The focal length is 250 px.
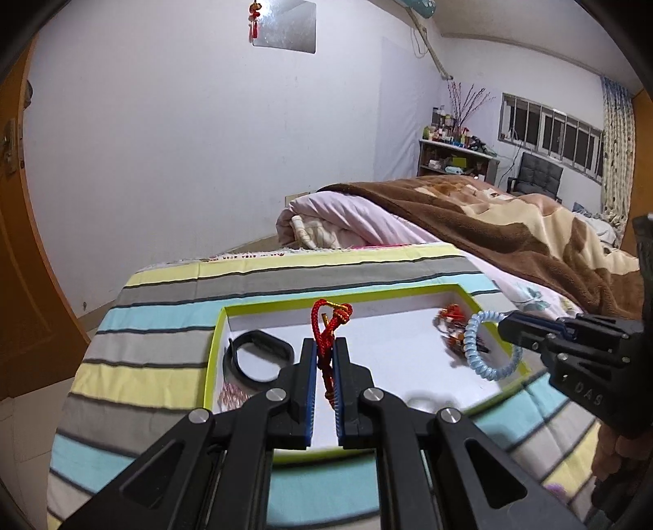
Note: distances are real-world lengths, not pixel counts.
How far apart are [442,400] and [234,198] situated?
1.229m

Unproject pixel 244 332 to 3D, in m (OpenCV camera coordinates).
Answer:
(-0.083, 0.055, 0.253)

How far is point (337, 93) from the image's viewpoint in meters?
1.211

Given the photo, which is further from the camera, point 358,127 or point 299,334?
point 358,127

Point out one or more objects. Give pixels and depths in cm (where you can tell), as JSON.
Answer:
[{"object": "lime-green tray", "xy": [216, 351], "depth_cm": 20.0}, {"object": "striped cloth", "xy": [164, 326], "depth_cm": 25.0}, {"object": "pink trinket", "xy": [230, 398], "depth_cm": 18.1}, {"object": "red knotted cord charm", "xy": [329, 323]}, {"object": "black band", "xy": [257, 358]}]

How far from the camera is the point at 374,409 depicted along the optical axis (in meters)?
0.069

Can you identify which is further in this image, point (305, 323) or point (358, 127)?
point (358, 127)

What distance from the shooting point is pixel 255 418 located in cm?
6.2

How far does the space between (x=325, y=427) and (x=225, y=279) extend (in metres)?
0.239

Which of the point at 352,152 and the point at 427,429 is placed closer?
the point at 427,429

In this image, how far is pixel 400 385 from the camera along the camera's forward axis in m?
0.203

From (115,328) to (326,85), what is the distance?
1.525 metres

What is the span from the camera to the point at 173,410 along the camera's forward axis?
0.553 ft

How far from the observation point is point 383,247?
41.5cm

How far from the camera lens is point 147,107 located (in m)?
0.648

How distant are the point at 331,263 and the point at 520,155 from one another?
250.5 cm

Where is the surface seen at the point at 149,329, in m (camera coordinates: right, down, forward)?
(-0.205, 0.058, 0.243)

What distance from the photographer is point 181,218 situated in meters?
1.018
